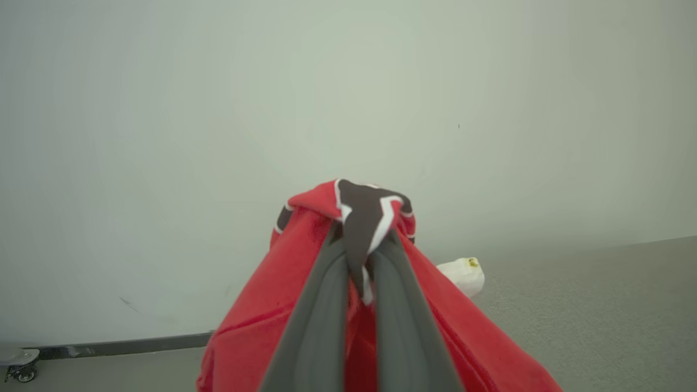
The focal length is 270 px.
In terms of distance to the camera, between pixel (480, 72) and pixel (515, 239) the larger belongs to pixel (515, 239).
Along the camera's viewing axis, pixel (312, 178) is 24.0 inches out.
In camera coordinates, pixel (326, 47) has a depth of 20.2 inches.
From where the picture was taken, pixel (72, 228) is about 23.0 inches away.
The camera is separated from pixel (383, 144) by 23.6 inches.
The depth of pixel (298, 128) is 22.3 inches.
